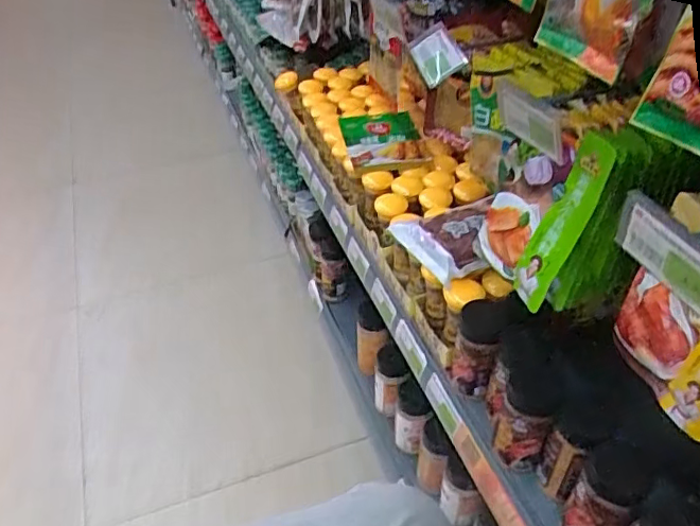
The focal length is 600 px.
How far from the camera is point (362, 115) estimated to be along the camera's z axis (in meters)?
0.977

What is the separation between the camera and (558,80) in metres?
0.630

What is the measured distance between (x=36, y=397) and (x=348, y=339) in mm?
952

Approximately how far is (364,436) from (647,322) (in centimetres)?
70.8

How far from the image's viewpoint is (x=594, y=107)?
556 millimetres

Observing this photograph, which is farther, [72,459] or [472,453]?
[72,459]

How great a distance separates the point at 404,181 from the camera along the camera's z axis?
2.842 feet

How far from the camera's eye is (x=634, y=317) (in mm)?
523

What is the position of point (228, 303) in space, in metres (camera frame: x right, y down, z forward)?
(-0.309, 0.104, 1.513)

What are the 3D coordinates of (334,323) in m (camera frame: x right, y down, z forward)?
(-0.030, 0.119, 1.165)

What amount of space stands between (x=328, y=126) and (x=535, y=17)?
484 millimetres

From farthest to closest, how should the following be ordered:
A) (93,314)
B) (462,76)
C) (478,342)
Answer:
(93,314) > (462,76) > (478,342)

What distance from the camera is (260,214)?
5.002 feet

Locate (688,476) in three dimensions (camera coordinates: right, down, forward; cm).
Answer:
(28.4, 17.9, 49.9)

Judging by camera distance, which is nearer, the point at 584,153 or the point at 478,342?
the point at 584,153

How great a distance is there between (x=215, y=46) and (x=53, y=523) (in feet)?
4.314

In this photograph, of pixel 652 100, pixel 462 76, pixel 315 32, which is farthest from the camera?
pixel 315 32

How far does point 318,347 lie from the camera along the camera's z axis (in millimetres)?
1229

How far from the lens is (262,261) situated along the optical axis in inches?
62.46

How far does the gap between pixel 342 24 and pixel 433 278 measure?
59.8 centimetres

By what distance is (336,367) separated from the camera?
1.186 meters

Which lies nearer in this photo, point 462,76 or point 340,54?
point 462,76

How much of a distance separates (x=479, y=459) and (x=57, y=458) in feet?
4.195
